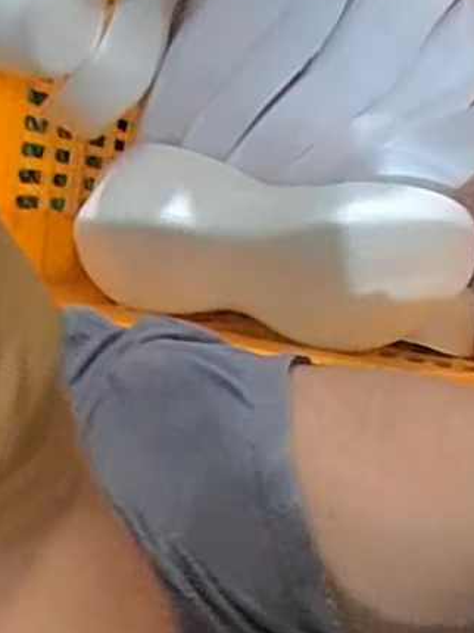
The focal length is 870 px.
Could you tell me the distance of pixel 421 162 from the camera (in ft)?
1.939

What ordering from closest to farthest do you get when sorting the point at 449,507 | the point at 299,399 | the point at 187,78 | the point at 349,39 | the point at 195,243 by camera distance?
the point at 449,507 < the point at 299,399 < the point at 195,243 < the point at 349,39 < the point at 187,78

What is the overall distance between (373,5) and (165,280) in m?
0.262

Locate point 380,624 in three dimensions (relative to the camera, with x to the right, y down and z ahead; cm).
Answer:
(6.2, 13.2, 38.1)

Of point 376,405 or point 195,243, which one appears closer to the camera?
point 376,405

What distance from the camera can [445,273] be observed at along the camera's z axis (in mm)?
561

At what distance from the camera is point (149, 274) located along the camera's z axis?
0.609 m

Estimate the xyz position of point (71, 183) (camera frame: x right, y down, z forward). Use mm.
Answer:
(-143, -116, 750)

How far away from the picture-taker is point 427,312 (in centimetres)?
57.9

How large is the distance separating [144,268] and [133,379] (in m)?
0.213

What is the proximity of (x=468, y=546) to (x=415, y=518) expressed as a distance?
0.023 meters

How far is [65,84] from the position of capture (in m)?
0.631

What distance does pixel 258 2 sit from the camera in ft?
2.124

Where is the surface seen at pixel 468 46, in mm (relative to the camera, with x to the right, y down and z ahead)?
(175, -204, 633)

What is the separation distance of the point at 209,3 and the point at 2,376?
1.594 ft

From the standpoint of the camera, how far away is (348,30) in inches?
25.51

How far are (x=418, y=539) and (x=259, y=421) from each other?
3.15 inches

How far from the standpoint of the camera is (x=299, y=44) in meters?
0.684

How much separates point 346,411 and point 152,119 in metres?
0.464

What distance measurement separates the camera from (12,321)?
9.84 inches

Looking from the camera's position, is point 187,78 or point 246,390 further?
point 187,78

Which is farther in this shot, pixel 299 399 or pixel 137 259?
pixel 137 259

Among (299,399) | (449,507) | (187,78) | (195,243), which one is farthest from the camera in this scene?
(187,78)
